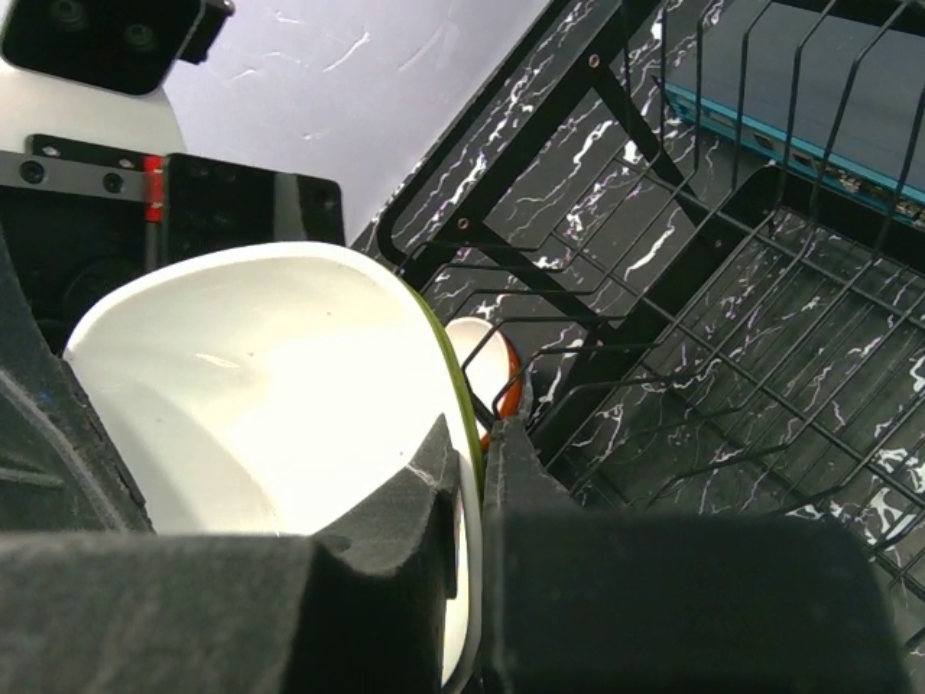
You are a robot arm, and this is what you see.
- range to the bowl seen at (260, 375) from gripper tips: 55 millimetres
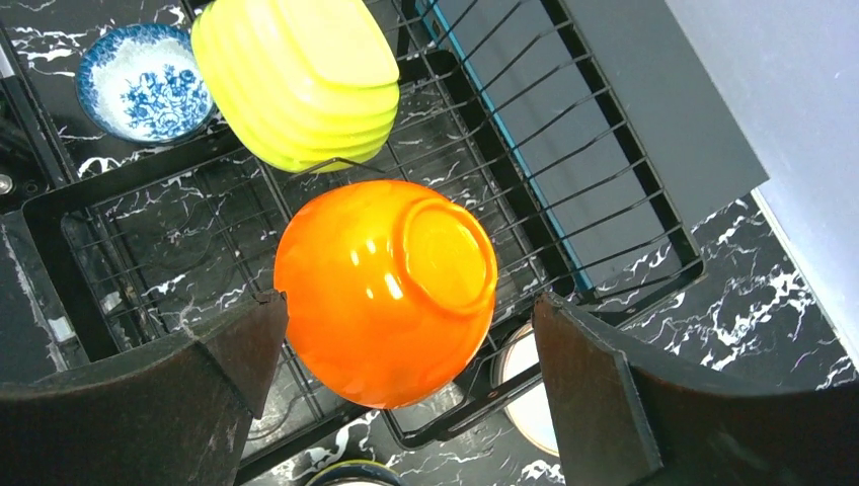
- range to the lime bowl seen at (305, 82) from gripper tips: 113 millimetres
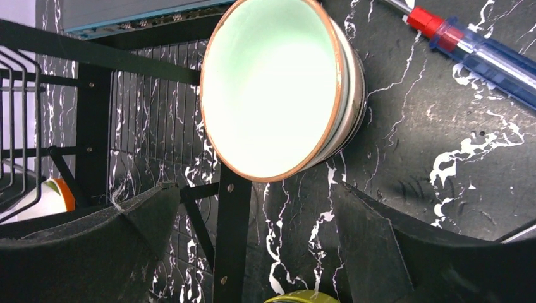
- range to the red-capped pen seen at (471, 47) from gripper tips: 174 millimetres
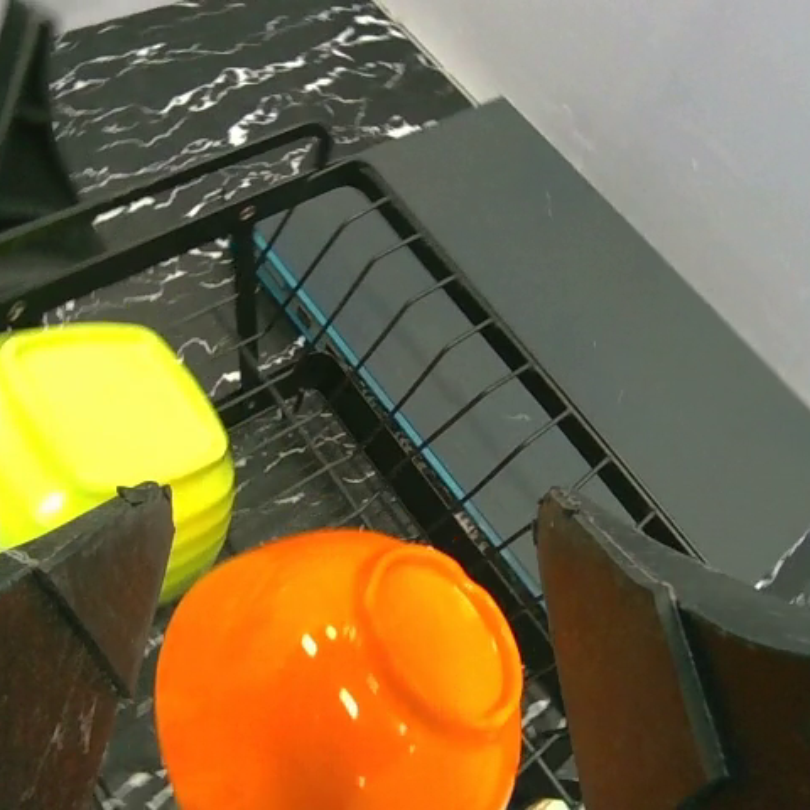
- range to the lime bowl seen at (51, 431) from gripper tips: 98 millimetres
